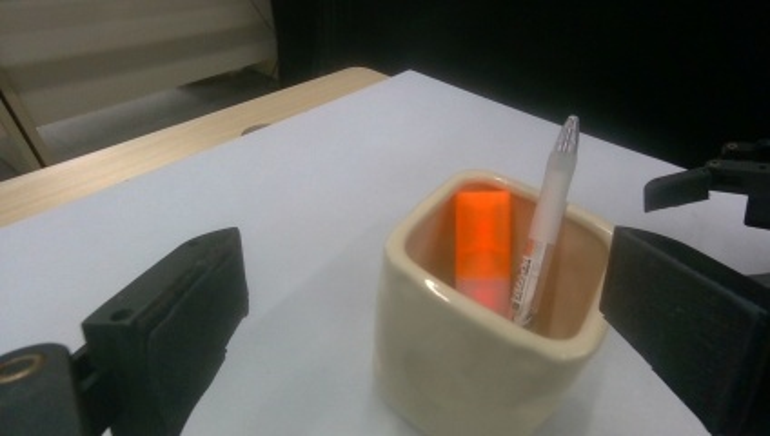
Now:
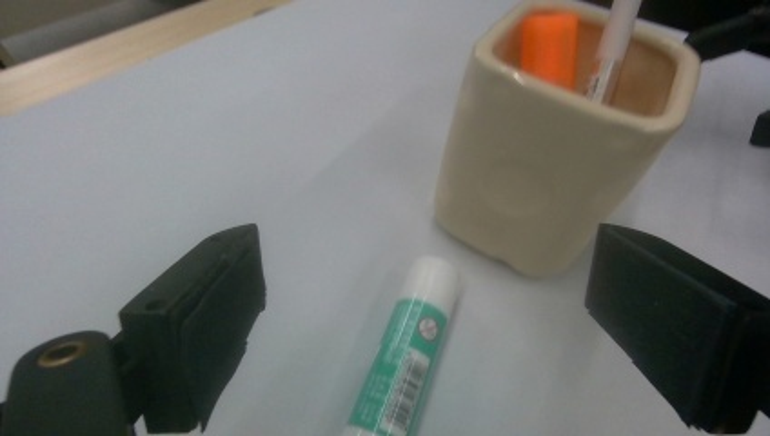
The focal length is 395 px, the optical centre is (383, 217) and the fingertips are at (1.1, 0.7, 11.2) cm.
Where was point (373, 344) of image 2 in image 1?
out of view
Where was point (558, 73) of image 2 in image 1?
[492, 249]
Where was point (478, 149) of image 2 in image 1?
[399, 338]
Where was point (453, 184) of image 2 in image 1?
[383, 359]
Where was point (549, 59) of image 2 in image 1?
[482, 237]
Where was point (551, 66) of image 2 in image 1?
[484, 244]
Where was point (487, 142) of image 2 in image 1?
[406, 334]
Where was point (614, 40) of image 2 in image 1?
[545, 225]
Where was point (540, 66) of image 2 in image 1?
[473, 246]
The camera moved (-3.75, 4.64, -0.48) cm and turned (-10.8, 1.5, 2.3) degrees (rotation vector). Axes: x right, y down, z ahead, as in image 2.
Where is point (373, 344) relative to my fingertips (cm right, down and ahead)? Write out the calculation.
Same point in image 1: out of view, so can't triangulate
Estimated depth ~ 18.6 cm
Right of the camera = (x - centre x) * depth / focal length = (373 - 383) * 18.6 / 395 = -0.5 cm
Down from the camera = (y - centre y) * depth / focal length = (344 - 217) * 18.6 / 395 = 6.0 cm
From the fingertips = (right, down, depth) - fingertips = (-0.5, 6.0, 18.6) - (1.1, 0.7, 11.2) = (-1.6, 5.3, 7.4) cm
Between the fingers? no
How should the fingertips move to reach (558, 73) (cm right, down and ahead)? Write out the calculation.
Same point in image 1: (492, 249)
Lens distortion: small
Without the rotation = (492, 249) rotated by (10.8, -1.5, -2.3) degrees = (481, 170)
Disparity in y = 170 - 73 = 97 px
Pixels from centre = 170 - 217 = -47 px
Depth = (focal length * move down - pixels from centre * move ahead) / disparity = (395 * 4.64 - (-47) * (-0.48)) / 97 = (1832.8 - 22.56) / 97 = 1810.24 / 97 = 18.7 cm
Right of the camera = (x - centre x) * depth / focal length = (558 - 383) * 18.7 / 395 = 8.3 cm
Down from the camera = (y - centre y) * depth / focal length = (73 - 217) * 18.7 / 395 = -6.8 cm
From the fingertips = (right, down, depth) - fingertips = (8.3, -6.8, 18.7) - (1.1, 0.7, 11.2) = (7.2, -7.5, 7.5) cm
Between the fingers? no
